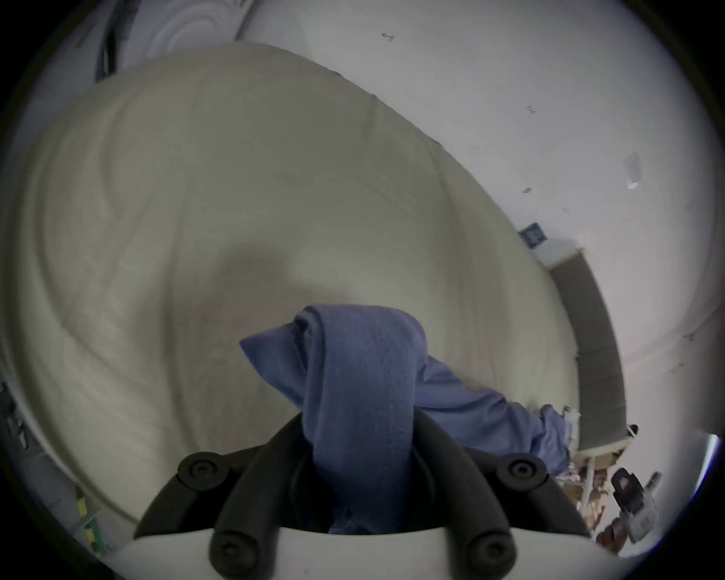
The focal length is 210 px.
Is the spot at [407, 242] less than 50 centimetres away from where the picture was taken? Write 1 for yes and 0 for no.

1

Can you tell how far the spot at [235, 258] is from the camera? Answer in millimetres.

Close to 138 millimetres.

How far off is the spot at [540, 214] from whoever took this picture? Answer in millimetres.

Close to 900 millimetres.

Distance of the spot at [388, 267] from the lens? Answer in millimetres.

Depth: 215 millimetres.

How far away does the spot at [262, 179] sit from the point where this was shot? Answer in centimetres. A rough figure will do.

Roughly 17 centimetres from the viewpoint.

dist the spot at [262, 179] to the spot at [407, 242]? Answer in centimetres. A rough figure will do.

I'd say 17 centimetres.

